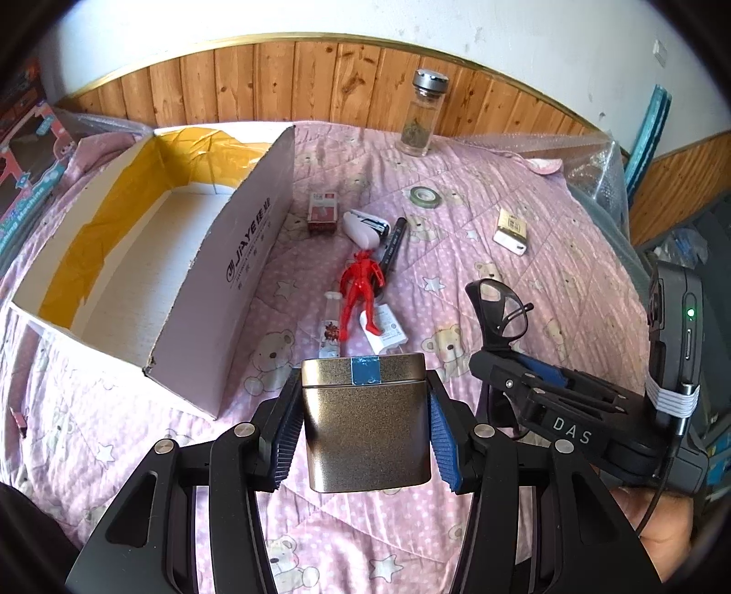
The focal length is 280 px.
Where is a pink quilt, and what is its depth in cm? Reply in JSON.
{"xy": [394, 541], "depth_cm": 16.9}
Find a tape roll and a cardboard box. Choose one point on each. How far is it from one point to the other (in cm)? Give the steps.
Tape roll: pixel (422, 197), depth ≈ 43.1 cm
Cardboard box: pixel (145, 277), depth ≈ 27.2 cm
Gap across the image ≈ 39.1 cm
Depth gap = 43.1 - 27.2 = 15.9 cm
Straight-line distance = sqrt(gap across the image^2 + depth gap^2) = sqrt(39.1^2 + 15.9^2) = 42.2 cm
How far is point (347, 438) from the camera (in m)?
0.10
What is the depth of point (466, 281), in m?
0.34
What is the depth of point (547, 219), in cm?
48.7
